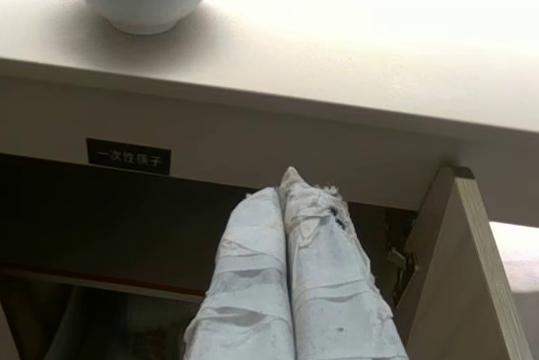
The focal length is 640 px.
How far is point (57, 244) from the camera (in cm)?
87.8
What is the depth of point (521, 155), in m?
0.45
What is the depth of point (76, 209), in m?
0.92
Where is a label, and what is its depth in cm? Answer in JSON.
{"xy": [125, 156], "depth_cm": 51.0}
